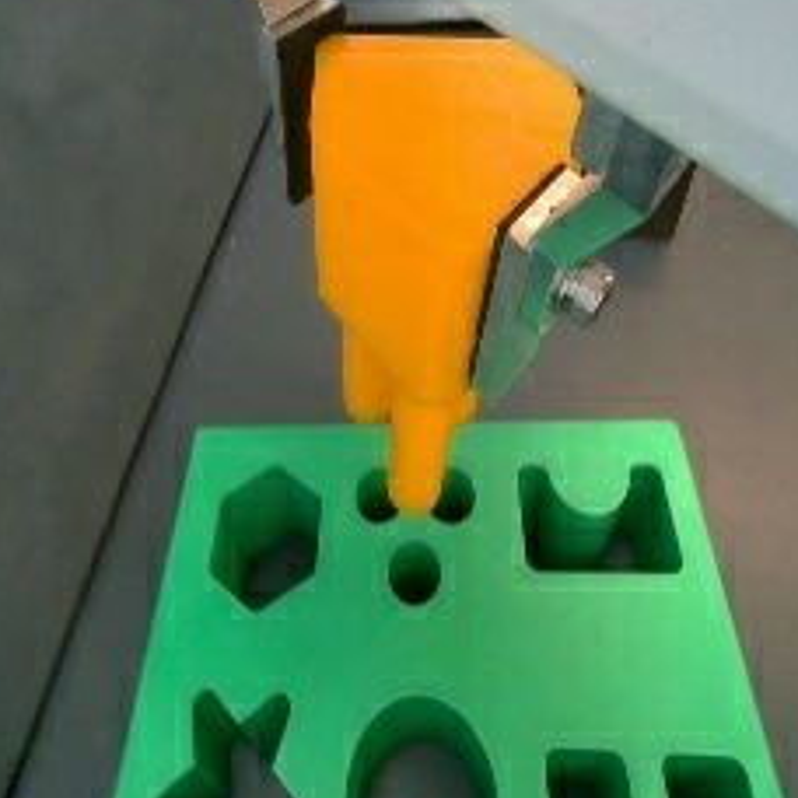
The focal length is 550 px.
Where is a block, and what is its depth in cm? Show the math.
Position in the image: (558, 621)
Edge pixels: (155, 619), (729, 619)
Size in pixels = 729 - 155 = 574 px
Physical size ≈ 22.9 cm
Distance = focal length × physical size / size in pixels = 550 × 22.9 / 574 = 21.9 cm
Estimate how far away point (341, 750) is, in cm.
19.9
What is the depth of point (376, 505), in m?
0.267
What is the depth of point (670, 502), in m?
0.231
